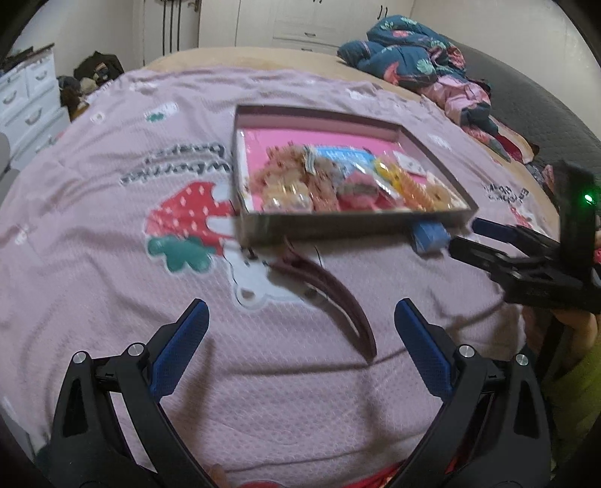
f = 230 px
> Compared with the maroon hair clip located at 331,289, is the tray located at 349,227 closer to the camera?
no
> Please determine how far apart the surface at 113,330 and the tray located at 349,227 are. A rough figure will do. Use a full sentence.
The estimated distance from the tray located at 349,227 to the surface at 113,330 is 21 centimetres.
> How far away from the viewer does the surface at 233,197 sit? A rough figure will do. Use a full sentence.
In this image, the depth of the surface at 233,197 is roughly 22 centimetres.
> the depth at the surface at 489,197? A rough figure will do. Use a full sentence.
Looking through the camera, the surface at 489,197 is about 35 centimetres away.
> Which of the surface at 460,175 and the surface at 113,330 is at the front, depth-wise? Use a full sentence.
Of the surface at 460,175 and the surface at 113,330, nearest the camera position is the surface at 113,330.
